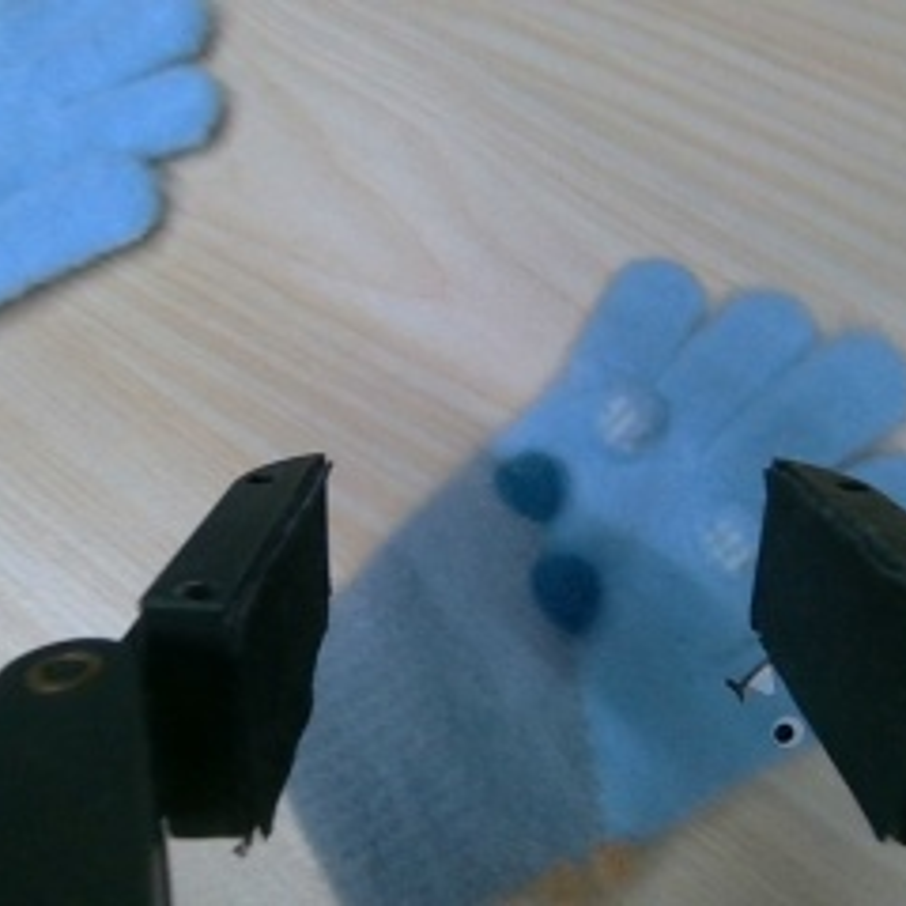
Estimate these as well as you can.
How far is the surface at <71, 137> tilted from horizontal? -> roughly 4°
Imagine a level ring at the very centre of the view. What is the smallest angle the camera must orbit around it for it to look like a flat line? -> roughly 74°
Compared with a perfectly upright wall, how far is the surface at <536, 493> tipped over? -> roughly 84°
